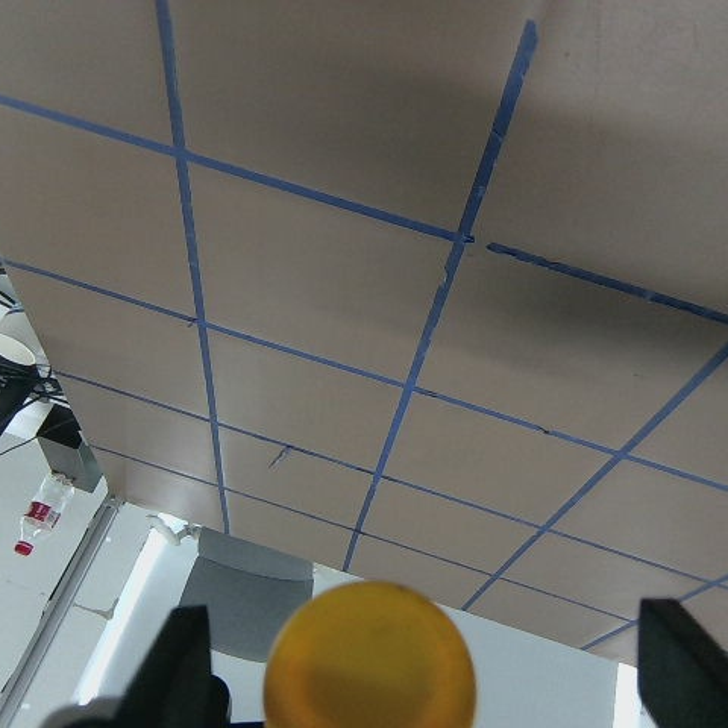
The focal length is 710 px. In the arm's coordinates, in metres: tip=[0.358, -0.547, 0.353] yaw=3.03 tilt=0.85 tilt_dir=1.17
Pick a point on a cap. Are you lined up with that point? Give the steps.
Cap: pixel (367, 655)
Spot straight below the gripper: above the image
Gap right in the image ≈ -0.006 m
Gap up in the image ≈ 0.034 m (measured in the arm's xy plane; from this camera angle, the point appears below the landing spot)
Image right, in the arm's axes = (cos(yaw), sin(yaw)) = (cos(3.03), sin(3.03)) = (-0.994, 0.111)
Image up, in the arm's axes = (-sin(yaw), cos(yaw)) = (-0.111, -0.994)
Move = gap right × image right + gap up × image up = -0.006 × (-0.994, 0.111) + 0.034 × (-0.111, -0.994) = (0.002, -0.034) m
New position = tip + move = (0.358, -0.547) + (0.002, -0.034) = (0.360, -0.581) m
Length of the move = √(0.002² + (-0.034)²) = 0.034 m
Lined up (within 0.02 m)? 0.034 ≥ 0.02, so no
